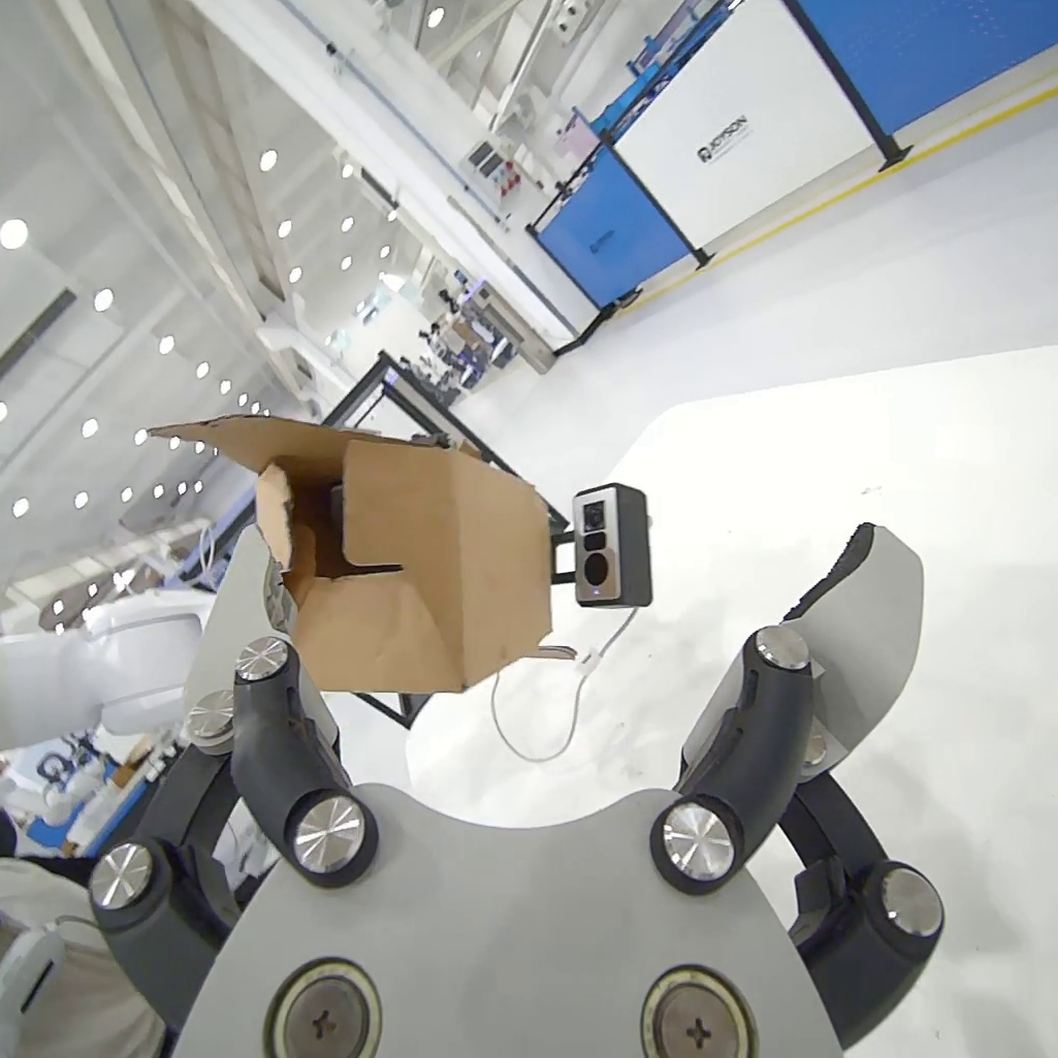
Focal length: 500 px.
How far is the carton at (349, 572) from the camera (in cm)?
16.8
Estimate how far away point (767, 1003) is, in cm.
4.5
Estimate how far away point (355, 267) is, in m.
5.361
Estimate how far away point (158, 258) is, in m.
4.093
